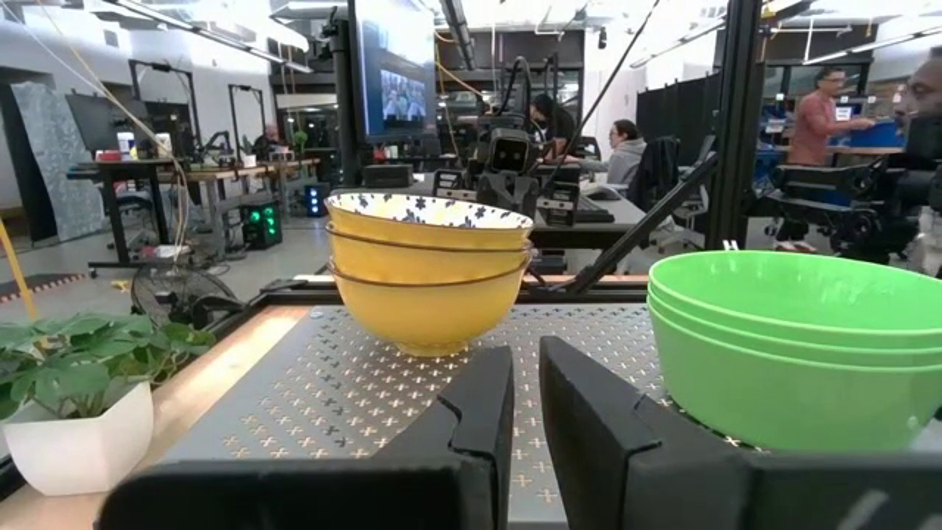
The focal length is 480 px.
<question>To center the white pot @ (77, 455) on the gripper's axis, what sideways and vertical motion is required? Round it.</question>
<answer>Left 30 centimetres; down 19 centimetres.</answer>
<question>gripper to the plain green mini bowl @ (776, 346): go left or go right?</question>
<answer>Right.</answer>
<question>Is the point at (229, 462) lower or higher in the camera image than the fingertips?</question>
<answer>Lower.</answer>
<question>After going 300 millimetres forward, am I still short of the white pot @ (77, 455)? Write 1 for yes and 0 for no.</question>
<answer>0</answer>
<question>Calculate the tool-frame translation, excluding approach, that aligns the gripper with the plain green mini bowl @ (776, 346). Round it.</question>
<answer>Right 10 centimetres; down 3 centimetres.</answer>
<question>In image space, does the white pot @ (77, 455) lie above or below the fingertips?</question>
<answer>Below.</answer>
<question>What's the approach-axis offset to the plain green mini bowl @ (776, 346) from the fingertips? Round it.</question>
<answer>Approximately 5 centimetres.</answer>
